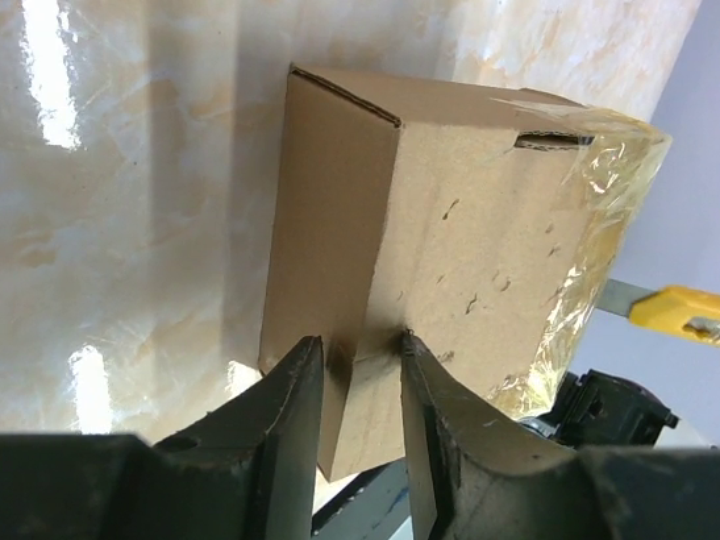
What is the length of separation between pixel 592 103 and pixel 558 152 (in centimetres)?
32.0

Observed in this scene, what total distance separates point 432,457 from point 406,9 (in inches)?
6.20

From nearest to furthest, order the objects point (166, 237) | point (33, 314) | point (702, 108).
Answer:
point (33, 314) → point (166, 237) → point (702, 108)

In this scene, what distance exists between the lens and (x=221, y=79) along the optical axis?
13.4cm

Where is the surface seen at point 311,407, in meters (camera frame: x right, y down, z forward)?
(-0.011, 0.030, 0.113)

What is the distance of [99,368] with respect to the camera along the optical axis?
0.460ft

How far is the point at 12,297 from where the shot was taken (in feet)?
0.372

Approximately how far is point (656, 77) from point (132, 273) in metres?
0.603

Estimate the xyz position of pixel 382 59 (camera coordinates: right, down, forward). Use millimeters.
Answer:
(8, -74, 182)

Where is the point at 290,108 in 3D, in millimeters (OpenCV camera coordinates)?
(-21, -48, 153)

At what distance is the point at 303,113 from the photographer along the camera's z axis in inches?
5.73

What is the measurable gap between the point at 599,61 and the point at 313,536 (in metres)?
0.385

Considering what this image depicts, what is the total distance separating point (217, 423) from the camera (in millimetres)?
83

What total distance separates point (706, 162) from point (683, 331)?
612mm

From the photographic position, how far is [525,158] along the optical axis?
0.441ft

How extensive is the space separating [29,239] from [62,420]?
0.055 metres

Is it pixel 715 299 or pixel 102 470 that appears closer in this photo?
pixel 102 470

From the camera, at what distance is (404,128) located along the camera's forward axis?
0.360 ft

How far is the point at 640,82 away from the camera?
0.511 m

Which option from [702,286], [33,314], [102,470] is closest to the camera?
[102,470]

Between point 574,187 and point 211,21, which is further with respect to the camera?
point 574,187

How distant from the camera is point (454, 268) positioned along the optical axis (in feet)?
0.464

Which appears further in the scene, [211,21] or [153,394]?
[153,394]
